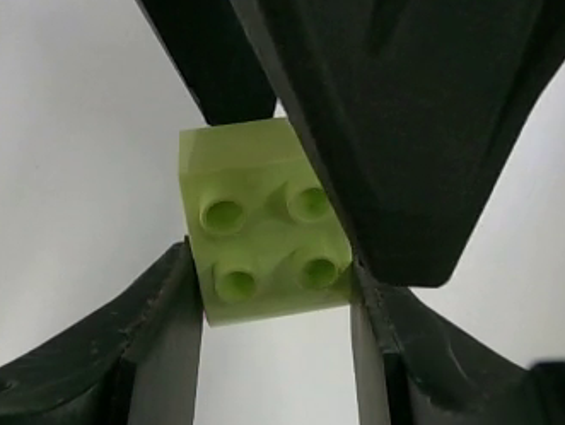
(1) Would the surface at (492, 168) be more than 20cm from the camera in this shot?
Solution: No.
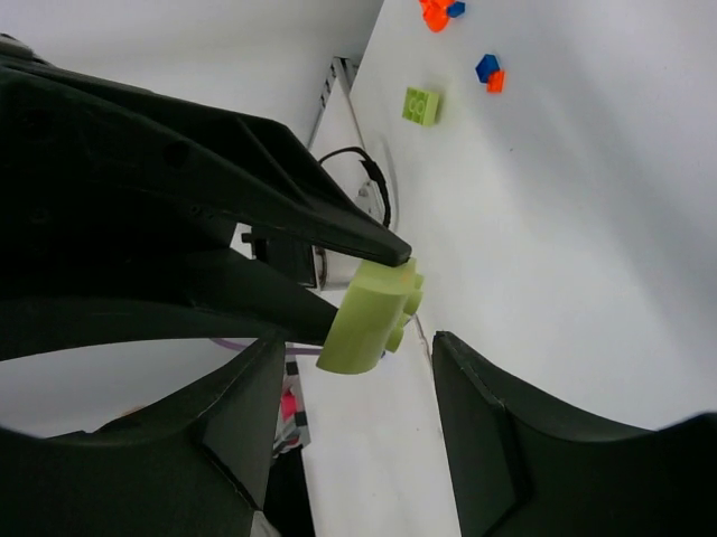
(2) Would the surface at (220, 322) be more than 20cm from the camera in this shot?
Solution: No.
